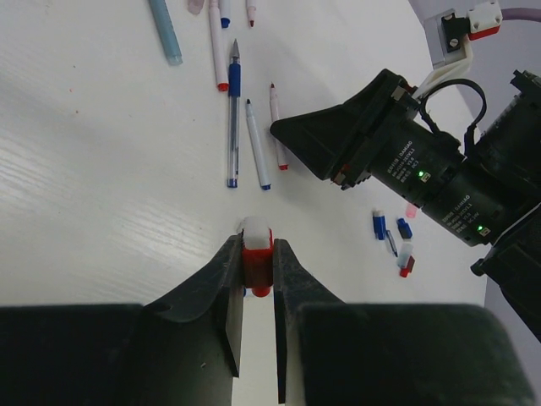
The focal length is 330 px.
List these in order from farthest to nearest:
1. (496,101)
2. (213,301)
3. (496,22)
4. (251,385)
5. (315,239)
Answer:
(496,101), (315,239), (251,385), (496,22), (213,301)

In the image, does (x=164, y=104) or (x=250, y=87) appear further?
(x=250, y=87)

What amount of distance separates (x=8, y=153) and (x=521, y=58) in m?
0.741

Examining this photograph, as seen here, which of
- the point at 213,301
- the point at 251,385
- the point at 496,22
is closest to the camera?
the point at 213,301

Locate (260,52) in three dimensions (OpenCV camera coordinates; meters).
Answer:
(-0.012, -0.154, 0.328)

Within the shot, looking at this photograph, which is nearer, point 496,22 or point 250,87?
point 496,22

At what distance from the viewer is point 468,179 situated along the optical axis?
243 millimetres

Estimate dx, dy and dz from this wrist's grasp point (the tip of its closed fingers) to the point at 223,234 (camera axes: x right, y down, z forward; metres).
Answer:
(-0.038, 0.008, 0.144)

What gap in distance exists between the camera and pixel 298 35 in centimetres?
36.5

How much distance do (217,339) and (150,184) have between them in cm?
20.2

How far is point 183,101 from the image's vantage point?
0.272 meters

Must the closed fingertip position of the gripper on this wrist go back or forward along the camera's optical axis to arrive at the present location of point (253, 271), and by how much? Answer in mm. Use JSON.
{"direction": "back", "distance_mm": 19}

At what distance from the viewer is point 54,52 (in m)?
0.212

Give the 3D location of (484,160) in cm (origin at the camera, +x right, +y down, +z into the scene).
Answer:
(14.8, -3.3, 22.8)

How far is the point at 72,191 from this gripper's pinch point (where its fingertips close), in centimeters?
14.6

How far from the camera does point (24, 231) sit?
20.0cm

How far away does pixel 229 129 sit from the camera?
0.300m

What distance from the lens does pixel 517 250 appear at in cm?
21.8

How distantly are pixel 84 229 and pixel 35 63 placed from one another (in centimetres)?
10.9

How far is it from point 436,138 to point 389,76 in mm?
61

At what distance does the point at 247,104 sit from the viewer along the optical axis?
0.314m

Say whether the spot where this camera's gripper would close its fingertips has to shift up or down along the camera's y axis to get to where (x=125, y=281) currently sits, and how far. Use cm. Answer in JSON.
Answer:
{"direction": "down", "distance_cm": 3.7}

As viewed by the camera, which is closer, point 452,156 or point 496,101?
point 452,156

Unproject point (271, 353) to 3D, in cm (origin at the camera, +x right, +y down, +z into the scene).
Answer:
(-0.1, 14.3, 32.6)

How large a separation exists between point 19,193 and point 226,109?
0.170m

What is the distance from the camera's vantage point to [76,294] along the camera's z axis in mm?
217

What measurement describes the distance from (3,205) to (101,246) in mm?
60
